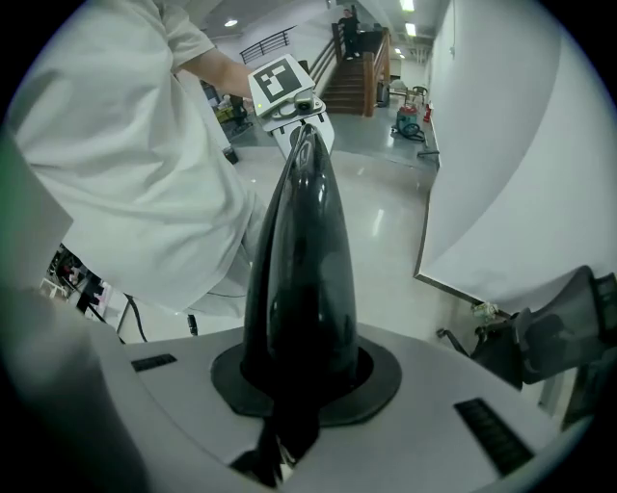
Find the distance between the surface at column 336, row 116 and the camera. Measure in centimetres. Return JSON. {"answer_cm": 241}
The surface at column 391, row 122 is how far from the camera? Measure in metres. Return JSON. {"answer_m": 1.91}
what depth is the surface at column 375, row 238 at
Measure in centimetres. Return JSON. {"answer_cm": 120}
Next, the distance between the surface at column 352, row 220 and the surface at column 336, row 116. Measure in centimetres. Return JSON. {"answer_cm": 263}
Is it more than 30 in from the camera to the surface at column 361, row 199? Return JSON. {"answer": true}
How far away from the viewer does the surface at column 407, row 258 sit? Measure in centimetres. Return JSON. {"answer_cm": 105}
